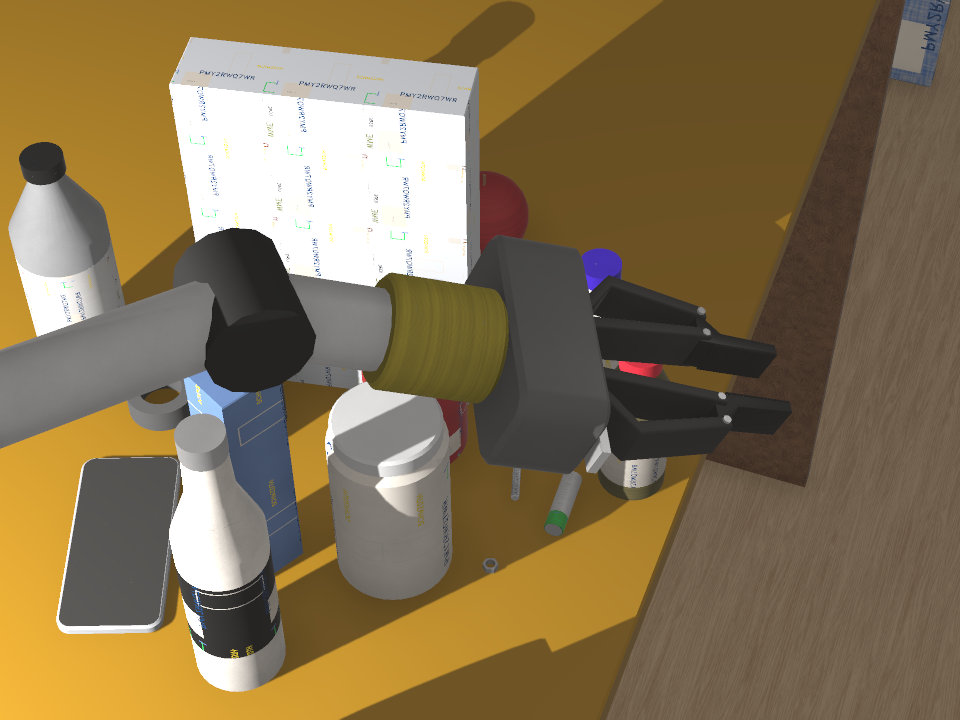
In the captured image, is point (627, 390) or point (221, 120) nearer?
point (627, 390)

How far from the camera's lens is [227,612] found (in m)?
1.143

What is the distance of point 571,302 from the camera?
948 millimetres

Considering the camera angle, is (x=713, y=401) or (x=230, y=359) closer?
(x=230, y=359)

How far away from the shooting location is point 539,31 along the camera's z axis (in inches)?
66.10

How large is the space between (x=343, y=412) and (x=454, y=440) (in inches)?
6.25

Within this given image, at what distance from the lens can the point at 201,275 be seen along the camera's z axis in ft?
2.911

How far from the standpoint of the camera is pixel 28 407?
0.827m

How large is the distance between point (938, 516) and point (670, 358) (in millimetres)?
1557

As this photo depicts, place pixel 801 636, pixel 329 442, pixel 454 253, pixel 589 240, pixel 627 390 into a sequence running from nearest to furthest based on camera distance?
pixel 627 390 → pixel 329 442 → pixel 454 253 → pixel 589 240 → pixel 801 636

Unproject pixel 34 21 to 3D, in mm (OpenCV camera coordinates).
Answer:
(-412, -313, 1693)

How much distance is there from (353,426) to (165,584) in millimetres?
199

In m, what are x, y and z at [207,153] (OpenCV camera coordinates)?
(-0.183, -0.139, 1.232)

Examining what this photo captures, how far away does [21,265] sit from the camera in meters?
1.304

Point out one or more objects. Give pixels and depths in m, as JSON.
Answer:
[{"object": "battery", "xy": [563, 503], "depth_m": 1.297}, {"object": "box", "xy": [333, 162], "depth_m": 1.217}]

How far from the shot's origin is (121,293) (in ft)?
4.462

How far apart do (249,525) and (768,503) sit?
1.469 meters

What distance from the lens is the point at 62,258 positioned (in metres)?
1.284
